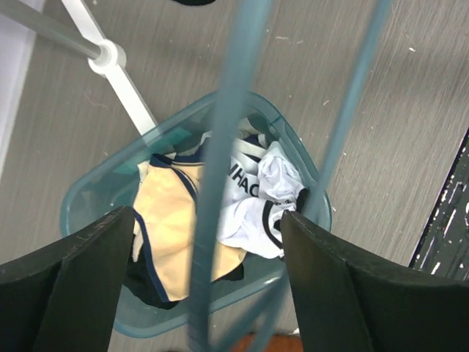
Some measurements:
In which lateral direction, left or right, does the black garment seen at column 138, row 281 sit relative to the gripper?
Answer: Left.
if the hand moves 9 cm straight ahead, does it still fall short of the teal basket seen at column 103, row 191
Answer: Yes.
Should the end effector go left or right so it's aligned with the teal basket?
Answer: Left.
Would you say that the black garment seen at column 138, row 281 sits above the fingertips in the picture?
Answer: No.
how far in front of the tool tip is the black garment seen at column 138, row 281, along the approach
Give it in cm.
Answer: Around 9 cm.
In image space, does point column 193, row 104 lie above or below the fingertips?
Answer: Above.
